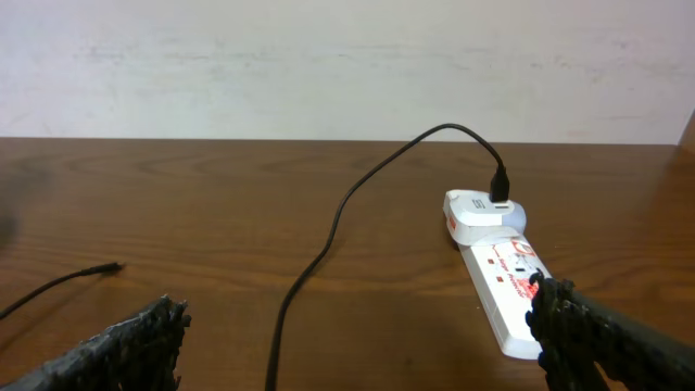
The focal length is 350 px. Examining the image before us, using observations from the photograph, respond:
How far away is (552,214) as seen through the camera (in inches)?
16.74

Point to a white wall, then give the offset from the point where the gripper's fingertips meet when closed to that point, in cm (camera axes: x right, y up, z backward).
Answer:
(325, 65), offset (-2.9, 23.5, -45.6)

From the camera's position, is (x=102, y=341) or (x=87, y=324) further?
(x=87, y=324)

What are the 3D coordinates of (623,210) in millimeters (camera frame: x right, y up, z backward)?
(347, -20, -433)

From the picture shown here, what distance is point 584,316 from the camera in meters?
0.07

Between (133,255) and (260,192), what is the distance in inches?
6.47

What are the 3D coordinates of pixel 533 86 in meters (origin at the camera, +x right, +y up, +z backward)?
(0.304, 0.172, -0.561)

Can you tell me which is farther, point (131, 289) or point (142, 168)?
point (142, 168)

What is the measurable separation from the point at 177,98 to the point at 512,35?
21.14 inches

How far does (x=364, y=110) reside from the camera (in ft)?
1.92

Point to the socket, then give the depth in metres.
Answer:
(505, 288), 0.289 metres

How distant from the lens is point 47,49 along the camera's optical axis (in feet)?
1.80

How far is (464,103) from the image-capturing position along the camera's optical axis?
577 millimetres

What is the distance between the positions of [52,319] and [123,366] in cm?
30.5

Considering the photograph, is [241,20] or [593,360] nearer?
[593,360]

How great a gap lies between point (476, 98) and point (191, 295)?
0.50 meters

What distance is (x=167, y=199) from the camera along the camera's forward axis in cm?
45.4

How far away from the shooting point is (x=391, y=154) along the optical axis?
0.56 metres

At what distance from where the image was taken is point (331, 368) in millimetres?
257
